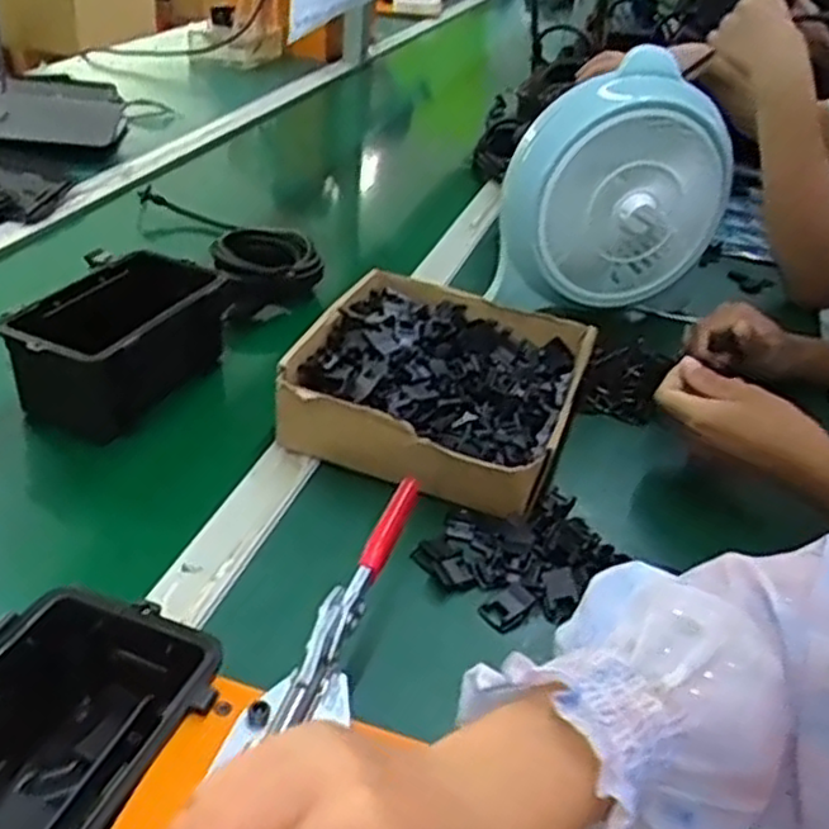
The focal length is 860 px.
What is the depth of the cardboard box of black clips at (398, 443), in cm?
70.4
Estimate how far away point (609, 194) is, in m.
0.81
